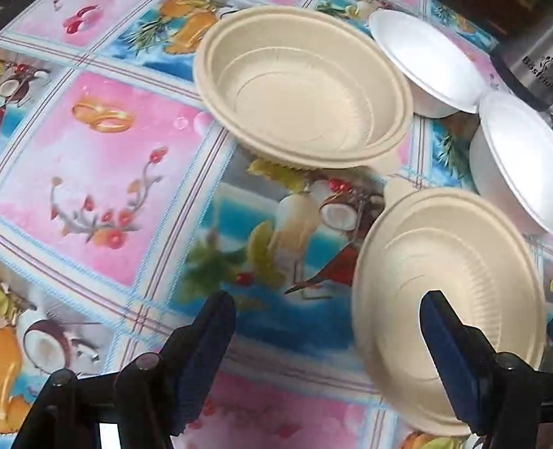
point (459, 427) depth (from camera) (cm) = 12.4
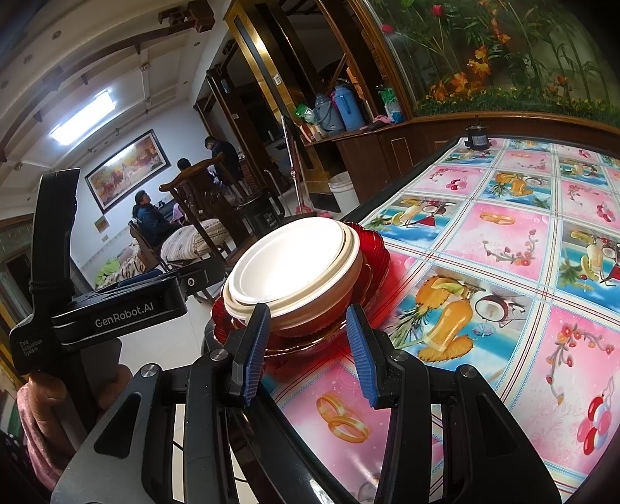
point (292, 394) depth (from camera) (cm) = 18.0
